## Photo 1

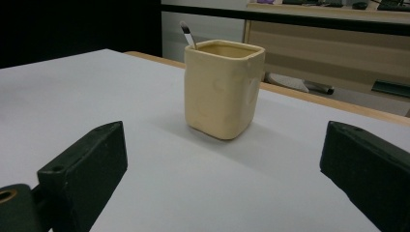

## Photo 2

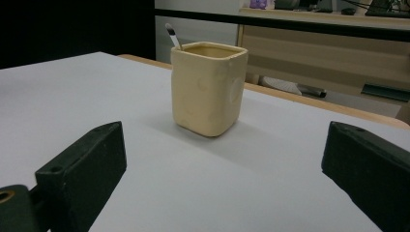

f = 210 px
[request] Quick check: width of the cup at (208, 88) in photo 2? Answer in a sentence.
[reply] The real width of the cup at (208, 88) in photo 2 is roughly 9.6 centimeters.
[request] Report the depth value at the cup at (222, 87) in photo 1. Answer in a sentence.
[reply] The camera is separated from the cup at (222, 87) in photo 1 by 23.0 centimeters.
